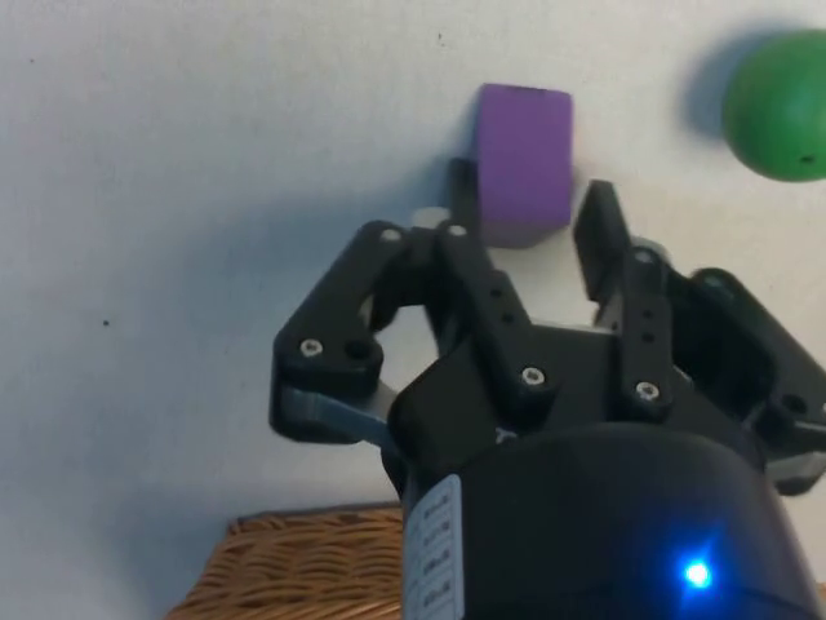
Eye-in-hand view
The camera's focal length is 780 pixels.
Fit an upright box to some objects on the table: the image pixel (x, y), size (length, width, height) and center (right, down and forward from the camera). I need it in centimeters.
1. purple block: [525, 176]; [5.0, 2.8, 2.9]; [3.2, -4.0, 24.1] cm

